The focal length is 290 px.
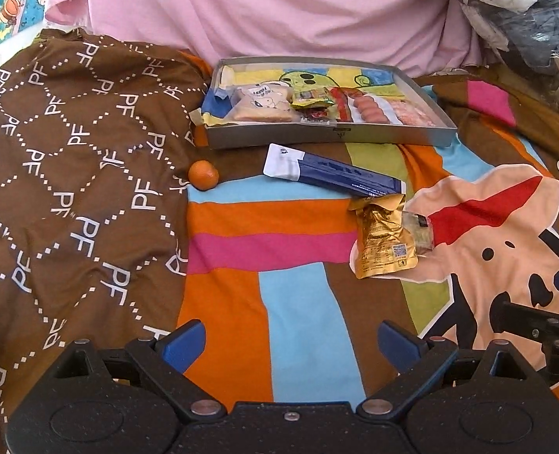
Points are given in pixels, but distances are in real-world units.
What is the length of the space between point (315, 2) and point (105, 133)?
45.0cm

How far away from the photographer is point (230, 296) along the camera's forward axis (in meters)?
0.237

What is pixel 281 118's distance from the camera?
1.156 ft

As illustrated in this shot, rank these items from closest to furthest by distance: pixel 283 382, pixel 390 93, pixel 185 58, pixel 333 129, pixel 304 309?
1. pixel 283 382
2. pixel 304 309
3. pixel 333 129
4. pixel 185 58
5. pixel 390 93

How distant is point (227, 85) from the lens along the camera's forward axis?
454 millimetres

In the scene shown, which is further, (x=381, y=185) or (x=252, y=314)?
(x=381, y=185)

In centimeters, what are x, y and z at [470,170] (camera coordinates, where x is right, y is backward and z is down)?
(27.0, -34.7, -8.6)

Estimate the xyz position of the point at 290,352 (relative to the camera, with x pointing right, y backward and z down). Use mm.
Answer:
(8, -199, 91)

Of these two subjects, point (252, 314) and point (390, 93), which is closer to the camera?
point (252, 314)

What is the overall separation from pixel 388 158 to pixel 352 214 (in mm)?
104

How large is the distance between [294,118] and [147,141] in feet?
0.595

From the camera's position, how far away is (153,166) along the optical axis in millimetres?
302

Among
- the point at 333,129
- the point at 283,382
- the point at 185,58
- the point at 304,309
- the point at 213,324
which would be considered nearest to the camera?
the point at 283,382

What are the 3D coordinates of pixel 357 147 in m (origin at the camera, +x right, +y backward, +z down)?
(0.101, -0.364, -0.105)

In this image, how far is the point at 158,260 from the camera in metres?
0.244

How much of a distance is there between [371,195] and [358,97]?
171mm

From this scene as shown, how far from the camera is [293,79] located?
0.489 metres

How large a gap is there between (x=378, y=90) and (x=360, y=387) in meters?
0.501

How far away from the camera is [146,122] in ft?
1.051

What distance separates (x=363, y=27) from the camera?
479mm

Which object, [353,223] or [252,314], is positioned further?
[353,223]

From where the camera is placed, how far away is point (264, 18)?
0.451 meters

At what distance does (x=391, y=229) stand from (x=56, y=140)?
1.291ft
